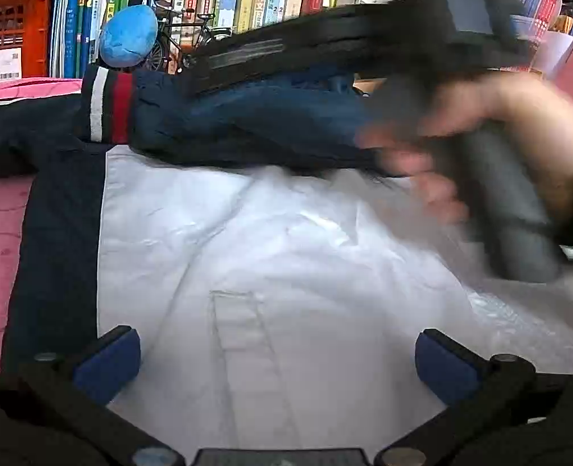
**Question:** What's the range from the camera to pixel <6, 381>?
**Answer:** about 7.7 centimeters

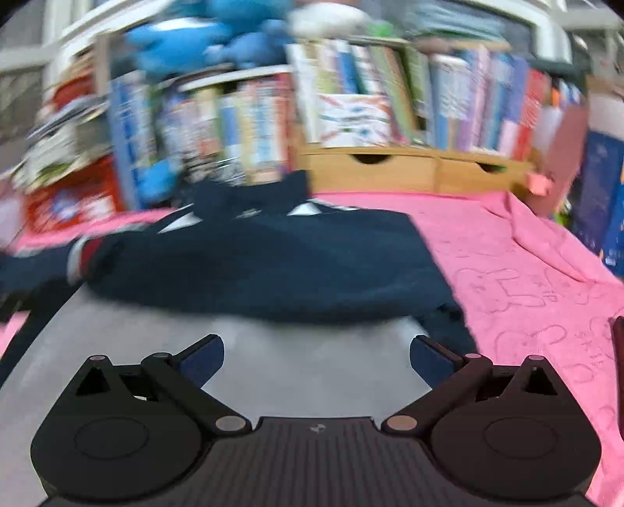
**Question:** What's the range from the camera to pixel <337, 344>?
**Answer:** about 19.3 centimeters

